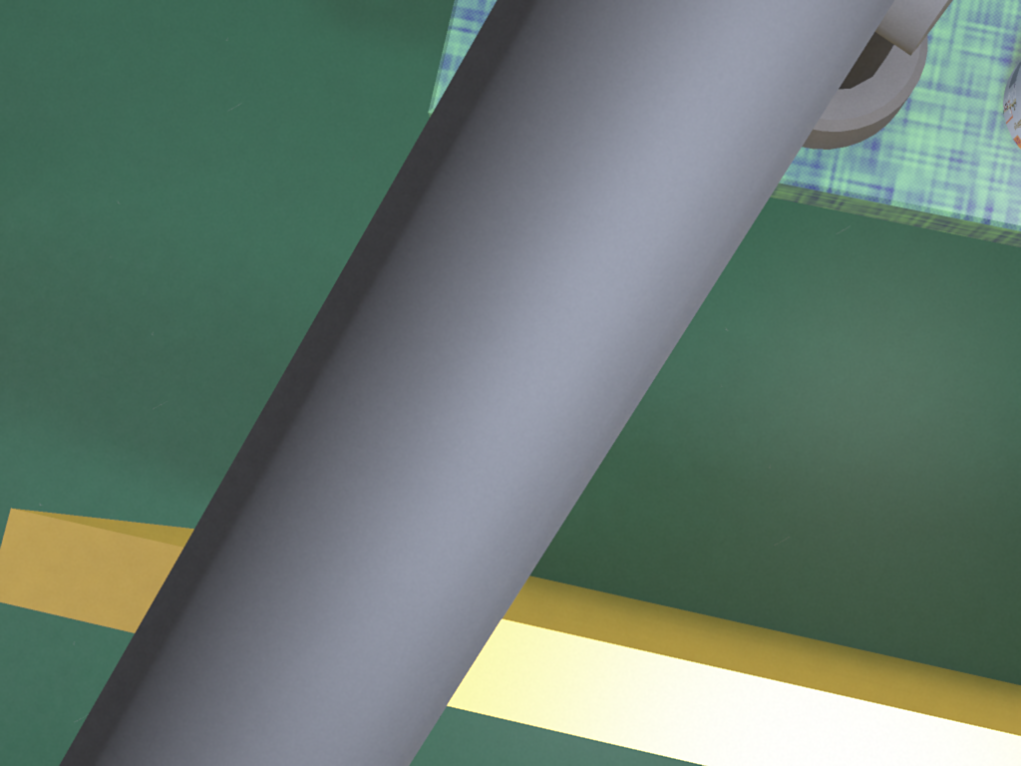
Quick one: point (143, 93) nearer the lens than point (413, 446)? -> No.
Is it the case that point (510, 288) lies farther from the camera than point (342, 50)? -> No.
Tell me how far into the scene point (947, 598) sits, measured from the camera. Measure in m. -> 1.32 metres from the camera.
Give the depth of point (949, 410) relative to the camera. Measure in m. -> That's 1.34 metres.
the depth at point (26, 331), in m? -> It's 1.39 metres away.
